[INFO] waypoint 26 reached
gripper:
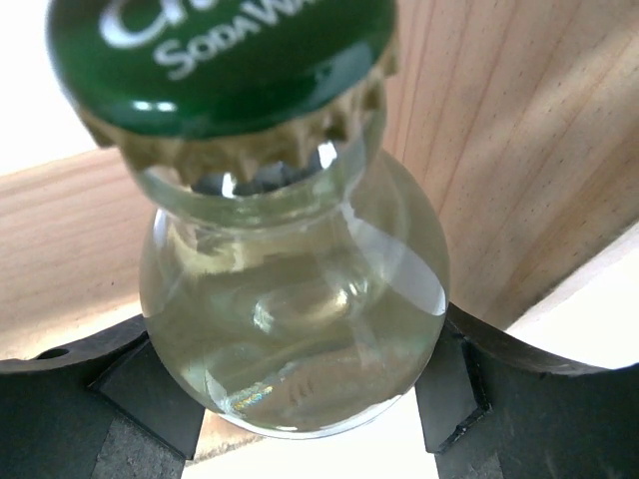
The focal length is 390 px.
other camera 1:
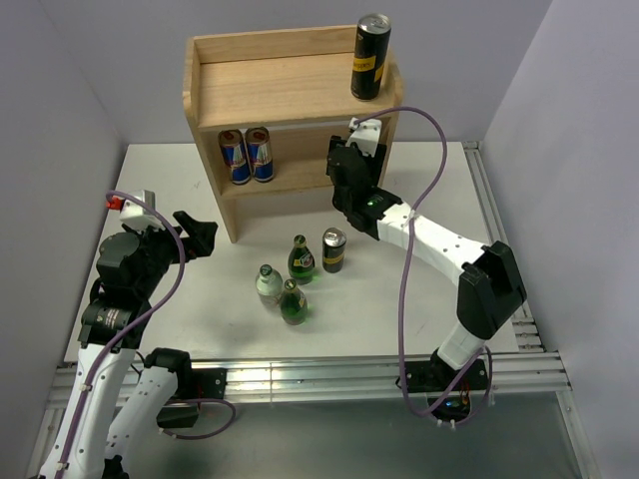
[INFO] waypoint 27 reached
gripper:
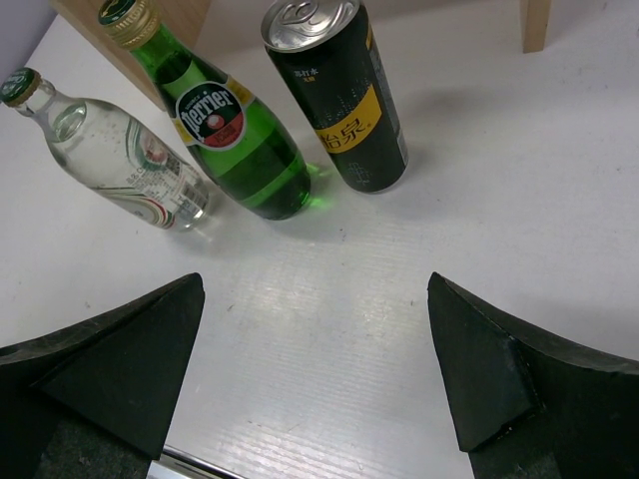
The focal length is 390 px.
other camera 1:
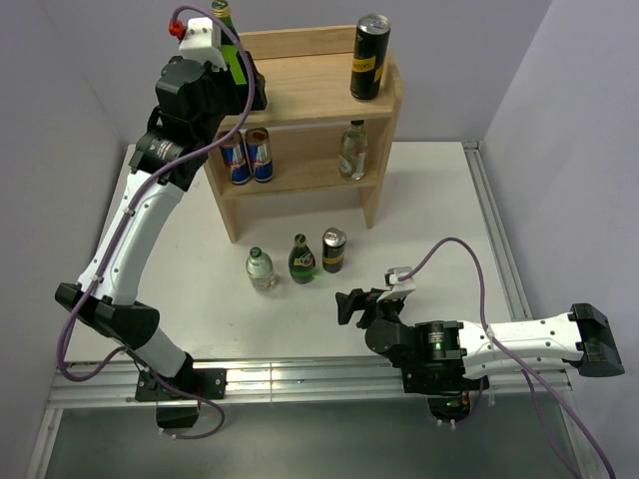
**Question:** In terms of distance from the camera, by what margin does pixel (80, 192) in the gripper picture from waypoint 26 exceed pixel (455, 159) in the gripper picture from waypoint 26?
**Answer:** About 11.4 cm.

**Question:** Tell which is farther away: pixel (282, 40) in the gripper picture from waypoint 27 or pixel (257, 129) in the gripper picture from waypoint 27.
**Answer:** Pixel (257, 129) in the gripper picture from waypoint 27.

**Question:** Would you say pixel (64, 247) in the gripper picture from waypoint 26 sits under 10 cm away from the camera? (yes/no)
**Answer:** No.

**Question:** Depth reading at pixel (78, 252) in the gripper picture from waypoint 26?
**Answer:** About 21.4 cm.

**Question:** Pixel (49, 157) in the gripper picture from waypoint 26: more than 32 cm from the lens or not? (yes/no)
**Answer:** No.

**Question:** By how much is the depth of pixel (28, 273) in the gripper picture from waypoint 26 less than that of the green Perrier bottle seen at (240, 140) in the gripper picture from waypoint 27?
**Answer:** 4.5 cm.

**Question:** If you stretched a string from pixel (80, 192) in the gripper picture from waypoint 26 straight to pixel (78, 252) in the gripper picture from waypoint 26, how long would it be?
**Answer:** About 4.2 cm.

